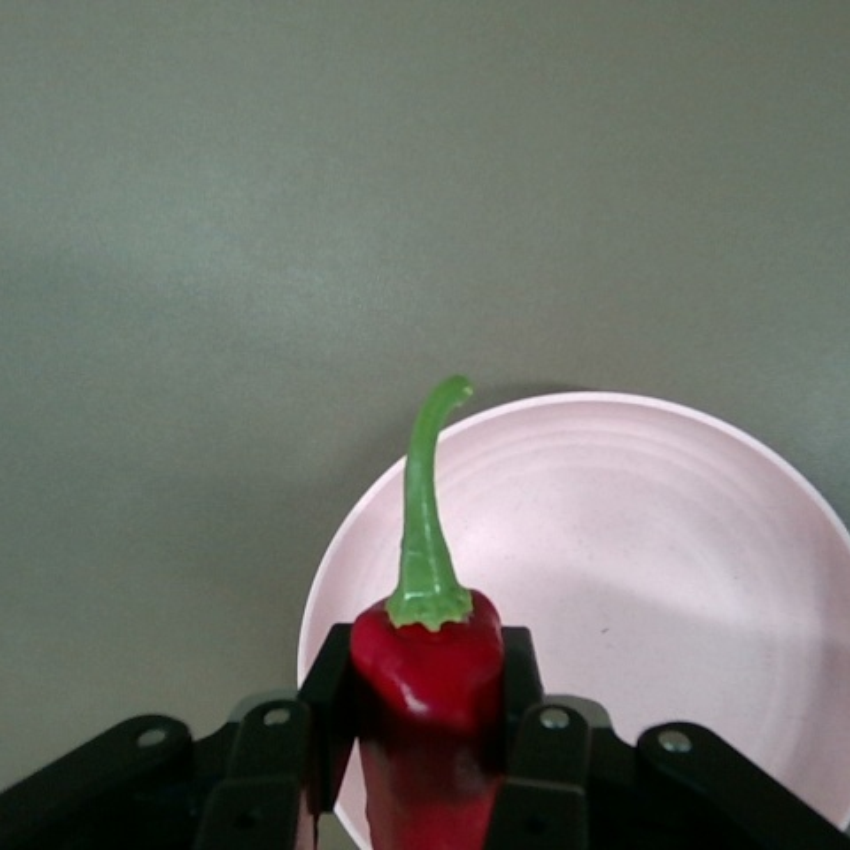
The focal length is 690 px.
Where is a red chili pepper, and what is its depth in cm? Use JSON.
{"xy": [425, 647], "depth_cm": 12.9}
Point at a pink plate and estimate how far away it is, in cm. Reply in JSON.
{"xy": [686, 583], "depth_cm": 24.9}
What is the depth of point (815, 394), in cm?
24.6
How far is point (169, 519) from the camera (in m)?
0.263
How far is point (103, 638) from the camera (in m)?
0.268
